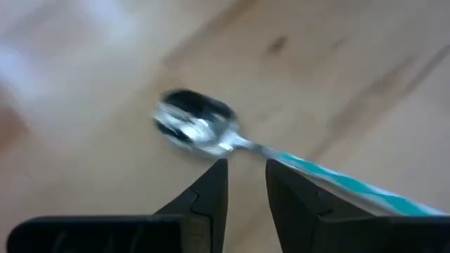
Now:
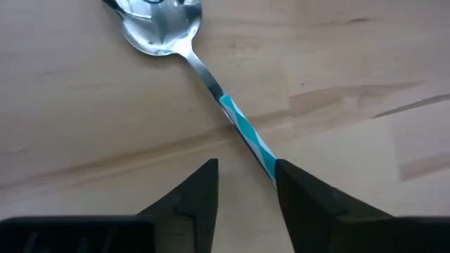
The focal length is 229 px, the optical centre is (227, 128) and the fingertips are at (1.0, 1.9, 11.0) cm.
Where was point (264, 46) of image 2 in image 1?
[285, 106]
